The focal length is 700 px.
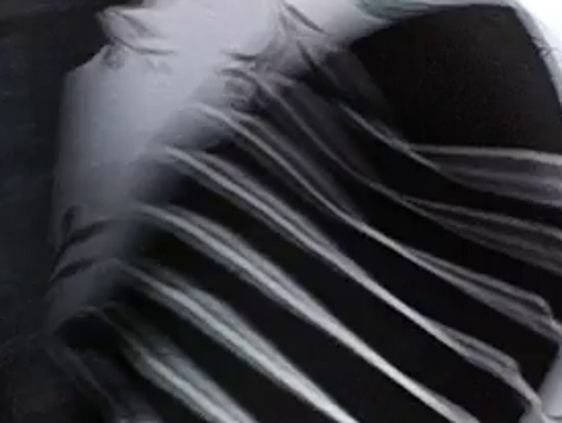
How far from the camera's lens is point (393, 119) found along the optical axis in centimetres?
15.9

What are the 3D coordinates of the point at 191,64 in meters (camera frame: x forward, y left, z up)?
(0.167, 0.021, 0.036)

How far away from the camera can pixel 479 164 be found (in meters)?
0.153

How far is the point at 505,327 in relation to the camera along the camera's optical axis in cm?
13.3

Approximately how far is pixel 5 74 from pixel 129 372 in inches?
2.65

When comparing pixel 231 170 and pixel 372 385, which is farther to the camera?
pixel 231 170

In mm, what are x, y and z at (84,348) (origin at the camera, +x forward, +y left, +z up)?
(129, 38, -27)

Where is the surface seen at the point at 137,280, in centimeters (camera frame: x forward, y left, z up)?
(13.7, 2.9, -1.4)

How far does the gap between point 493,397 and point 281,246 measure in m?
0.052

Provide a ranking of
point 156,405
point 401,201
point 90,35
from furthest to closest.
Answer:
1. point 401,201
2. point 156,405
3. point 90,35

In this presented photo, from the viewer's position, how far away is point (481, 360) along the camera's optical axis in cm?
12.9

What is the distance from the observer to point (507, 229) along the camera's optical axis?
14.5cm

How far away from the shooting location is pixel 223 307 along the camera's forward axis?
0.442ft

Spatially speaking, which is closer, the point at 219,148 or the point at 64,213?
the point at 64,213

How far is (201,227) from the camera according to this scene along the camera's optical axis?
5.65 inches

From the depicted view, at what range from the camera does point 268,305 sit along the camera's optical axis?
0.135 metres

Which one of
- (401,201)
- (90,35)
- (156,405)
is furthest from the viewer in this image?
(401,201)

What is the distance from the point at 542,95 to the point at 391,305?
7.1cm

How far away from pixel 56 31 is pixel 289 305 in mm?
73

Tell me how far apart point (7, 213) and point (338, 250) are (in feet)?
0.243

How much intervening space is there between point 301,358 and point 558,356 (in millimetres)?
52

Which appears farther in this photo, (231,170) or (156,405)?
(231,170)

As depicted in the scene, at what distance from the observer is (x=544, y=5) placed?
18.2 centimetres
